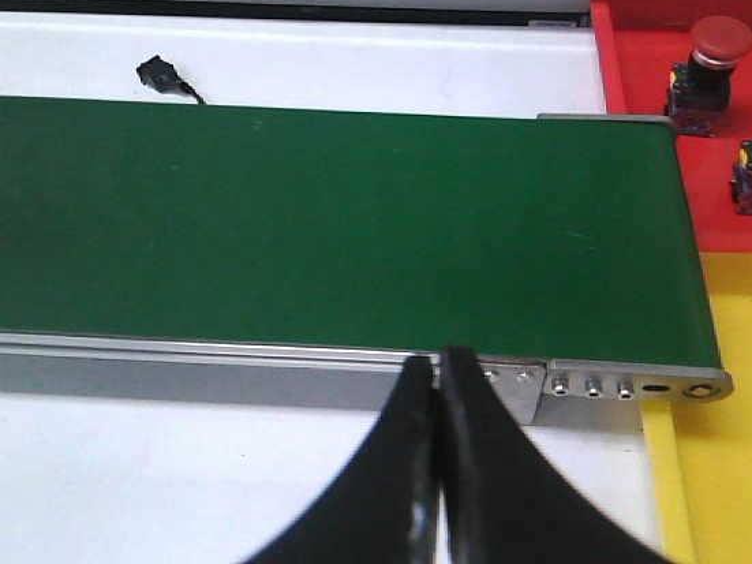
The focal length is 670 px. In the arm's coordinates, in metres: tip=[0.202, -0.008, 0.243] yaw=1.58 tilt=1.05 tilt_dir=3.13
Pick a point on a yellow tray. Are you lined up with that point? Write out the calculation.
Yellow tray: pixel (747, 492)
Going straight down, the gripper lands: below the picture
Gap right in the picture ~ 0.151 m
Gap up in the picture ~ 0.058 m
Picture right, in the arm's axes = (cos(yaw), sin(yaw)) = (cos(1.58), sin(1.58)) = (-0.009, 1.000)
Picture up, in the arm's axes = (-sin(yaw), cos(yaw)) = (-1.000, -0.009)
Move = gap right * picture right + gap up * picture up = 0.151 * (-0.009, 1.000) + 0.058 * (-1.000, -0.009) = (-0.059, 0.150) m
New position = tip + move = (0.202, -0.008) + (-0.059, 0.150) = (0.143, 0.142) m
Distance to move = sqrt((-0.059)**2 + 0.150**2) = 0.161 m
Lined up (within 0.02 m)? 0.161 >= 0.02, so no
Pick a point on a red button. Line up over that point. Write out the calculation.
Red button: pixel (719, 37)
Going straight down, the gripper lands: below the picture
Gap right in the picture ~ 0.176 m
Gap up in the picture ~ 0.299 m
Picture right, in the arm's axes = (cos(yaw), sin(yaw)) = (cos(1.58), sin(1.58)) = (-0.009, 1.000)
Picture up, in the arm's axes = (-sin(yaw), cos(yaw)) = (-1.000, -0.009)
Move = gap right * picture right + gap up * picture up = 0.176 * (-0.009, 1.000) + 0.299 * (-1.000, -0.009) = (-0.301, 0.173) m
New position = tip + move = (0.202, -0.008) + (-0.301, 0.173) = (-0.099, 0.165) m
Distance to move = sqrt((-0.301)**2 + 0.173**2) = 0.347 m
Lined up before moving (within 0.02 m)? 0.347 >= 0.02, so no
